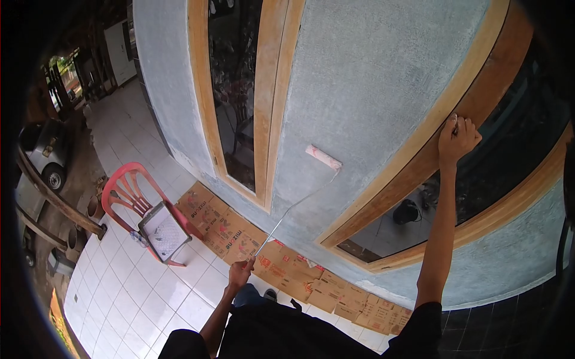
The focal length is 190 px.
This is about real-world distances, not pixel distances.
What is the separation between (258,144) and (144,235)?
107.9 cm

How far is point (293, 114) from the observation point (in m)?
0.514

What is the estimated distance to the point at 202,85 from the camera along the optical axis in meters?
0.625

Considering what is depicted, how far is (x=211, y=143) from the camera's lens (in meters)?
0.932

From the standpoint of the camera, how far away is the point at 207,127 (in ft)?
2.726

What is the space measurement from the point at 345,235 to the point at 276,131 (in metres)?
0.583

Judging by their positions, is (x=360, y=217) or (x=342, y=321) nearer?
(x=360, y=217)

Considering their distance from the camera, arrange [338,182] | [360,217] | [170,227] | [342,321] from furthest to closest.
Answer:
[342,321] → [170,227] → [360,217] → [338,182]

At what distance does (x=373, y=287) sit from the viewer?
4.250 feet

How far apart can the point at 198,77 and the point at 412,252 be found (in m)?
1.183

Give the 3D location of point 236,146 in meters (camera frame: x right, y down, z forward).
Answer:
(-0.640, -0.389, 1.840)

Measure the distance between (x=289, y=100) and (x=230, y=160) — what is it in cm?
178.1

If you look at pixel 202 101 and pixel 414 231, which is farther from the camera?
pixel 414 231

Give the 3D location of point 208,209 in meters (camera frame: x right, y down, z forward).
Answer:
(-0.847, 0.246, 1.597)

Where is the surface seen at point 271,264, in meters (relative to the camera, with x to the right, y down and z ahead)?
(-0.226, 0.689, 1.459)

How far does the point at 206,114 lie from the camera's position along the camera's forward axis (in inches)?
29.78

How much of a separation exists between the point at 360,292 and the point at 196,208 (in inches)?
68.72

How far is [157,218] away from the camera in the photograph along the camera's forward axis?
3.429 ft

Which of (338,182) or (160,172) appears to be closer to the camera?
(338,182)

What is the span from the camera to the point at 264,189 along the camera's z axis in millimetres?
987

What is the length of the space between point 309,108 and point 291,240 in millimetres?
1106

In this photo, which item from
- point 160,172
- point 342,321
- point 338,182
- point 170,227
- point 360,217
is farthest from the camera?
point 160,172

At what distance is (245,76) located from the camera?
0.501 m
